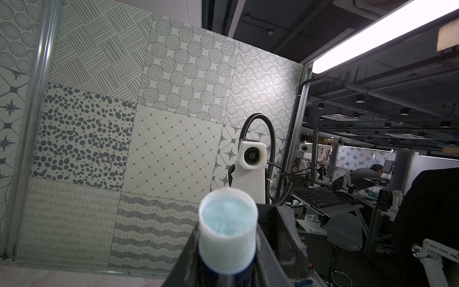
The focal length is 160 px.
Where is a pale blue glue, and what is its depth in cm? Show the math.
Pixel: (227, 213)
Edges: (202, 214), (250, 218)
Size in pixels = √((250 − 202)² + (218 − 214)²) = 48 px
Actual size ≈ 2.1 cm
Distance = focal length × actual size / size in pixels = 160 × 2.1 / 48 = 7.0 cm
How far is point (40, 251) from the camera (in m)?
0.629
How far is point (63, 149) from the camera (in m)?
0.627
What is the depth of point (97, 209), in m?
0.650
